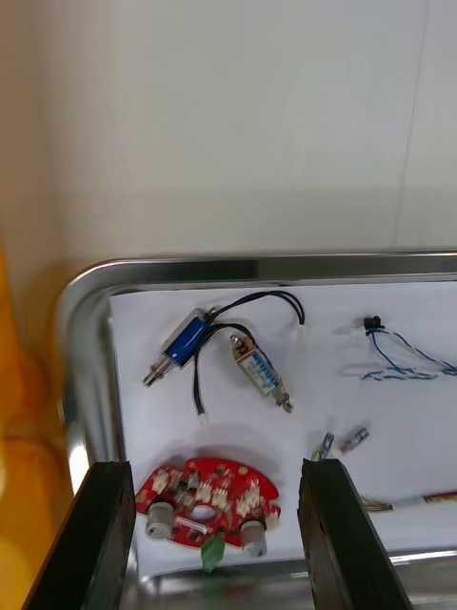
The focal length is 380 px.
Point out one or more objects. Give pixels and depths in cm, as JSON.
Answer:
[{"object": "circuit board", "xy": [208, 495], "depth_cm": 22.8}, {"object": "tray", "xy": [237, 270], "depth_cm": 17.4}]

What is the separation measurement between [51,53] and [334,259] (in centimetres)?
15.9

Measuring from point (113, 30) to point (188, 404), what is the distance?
195mm

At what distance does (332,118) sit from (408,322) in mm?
124

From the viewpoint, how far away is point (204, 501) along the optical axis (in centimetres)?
23.0

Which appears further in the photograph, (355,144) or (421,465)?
(421,465)

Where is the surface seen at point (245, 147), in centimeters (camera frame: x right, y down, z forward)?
(1.3, -7.4, 18.5)

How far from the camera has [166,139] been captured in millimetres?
181

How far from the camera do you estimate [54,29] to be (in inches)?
6.41

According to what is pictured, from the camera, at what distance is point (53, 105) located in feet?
0.56

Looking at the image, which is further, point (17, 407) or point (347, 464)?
point (347, 464)

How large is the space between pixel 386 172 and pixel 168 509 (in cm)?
23.6

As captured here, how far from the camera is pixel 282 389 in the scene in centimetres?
22.7

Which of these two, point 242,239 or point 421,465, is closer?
point 242,239

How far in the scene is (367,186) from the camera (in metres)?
0.20

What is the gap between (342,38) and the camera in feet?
0.57

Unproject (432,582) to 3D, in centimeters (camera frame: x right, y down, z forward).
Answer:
(15.4, 20.7, 26.7)

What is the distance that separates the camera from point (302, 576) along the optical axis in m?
0.27
